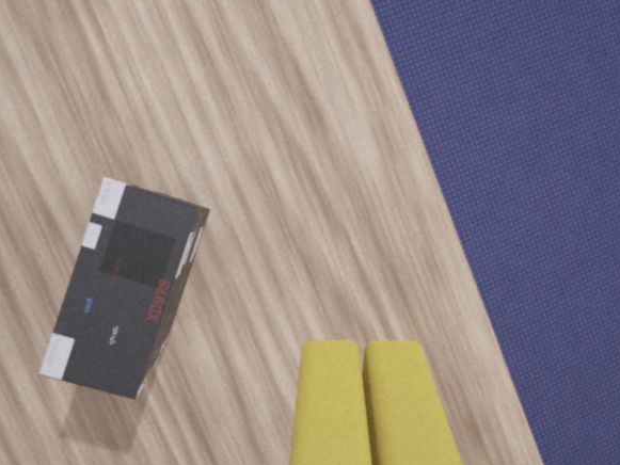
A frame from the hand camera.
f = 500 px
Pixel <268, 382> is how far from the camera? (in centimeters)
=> 26.5 cm.
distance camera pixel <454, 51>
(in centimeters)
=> 116.2 cm.
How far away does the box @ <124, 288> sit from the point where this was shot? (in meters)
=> 0.165 m.
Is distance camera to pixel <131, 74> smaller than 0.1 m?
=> Nope.
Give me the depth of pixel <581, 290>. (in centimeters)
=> 123.6 cm.
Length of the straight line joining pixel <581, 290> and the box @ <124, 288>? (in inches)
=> 51.1 in.
